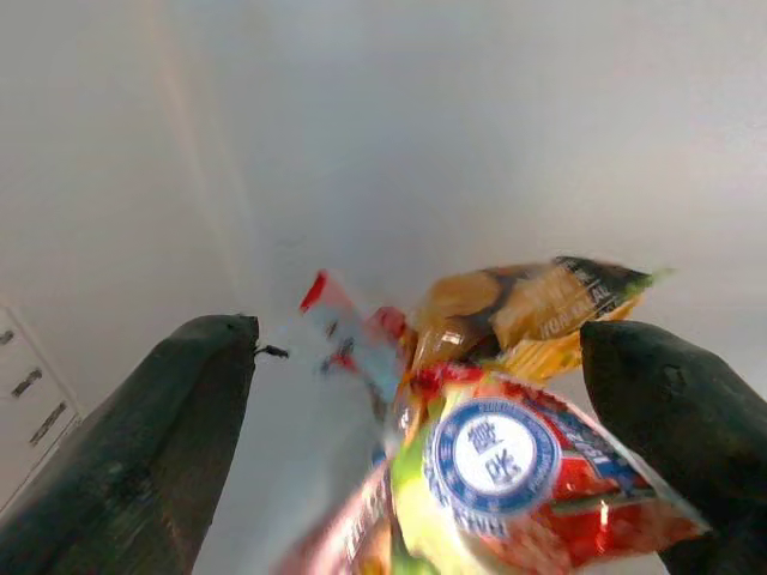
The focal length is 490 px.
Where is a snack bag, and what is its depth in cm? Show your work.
Location: (509, 484)
Edge pixels: (392, 468), (652, 471)
Apparent size = √((652 − 392)² + (471 − 468)²) = 260 px
Real size ≈ 3.8 cm
Depth = focal length × real size / apparent size = 490 × 3.8 / 260 = 7.2 cm
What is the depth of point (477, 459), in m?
0.07
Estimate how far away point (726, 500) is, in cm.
6.3
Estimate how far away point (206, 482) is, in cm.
7.2
